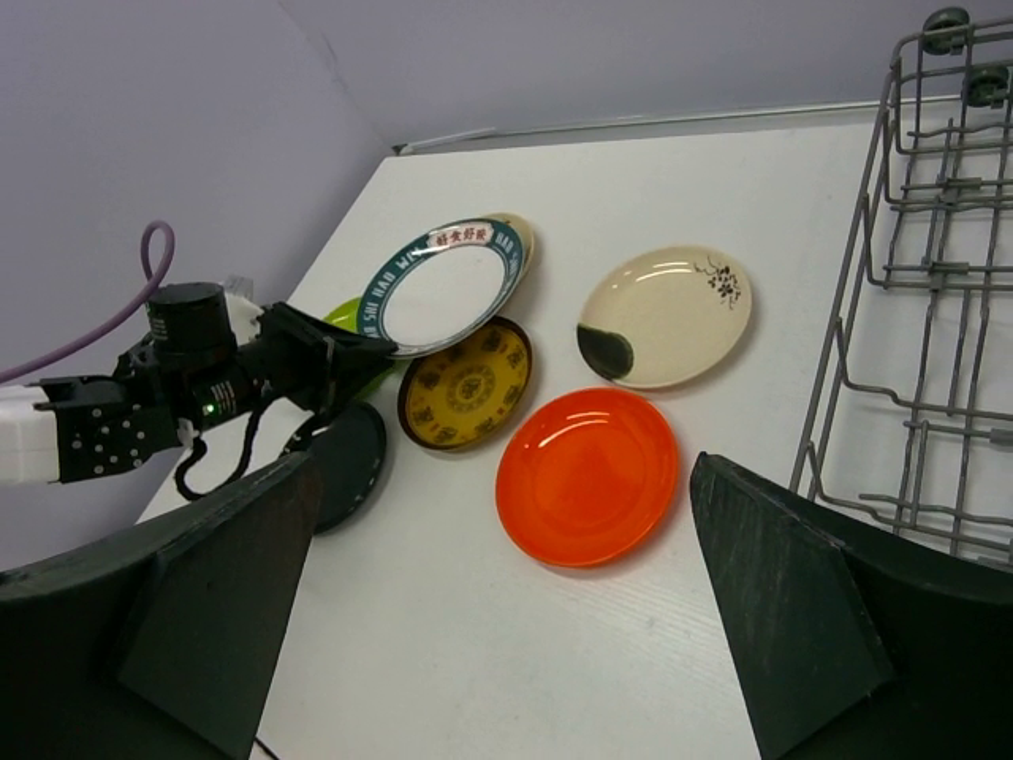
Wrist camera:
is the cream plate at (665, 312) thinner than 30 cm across yep
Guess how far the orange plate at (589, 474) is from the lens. 49.4 cm
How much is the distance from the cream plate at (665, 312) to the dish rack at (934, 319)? 19.7 cm
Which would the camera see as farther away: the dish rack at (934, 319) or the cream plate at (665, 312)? the cream plate
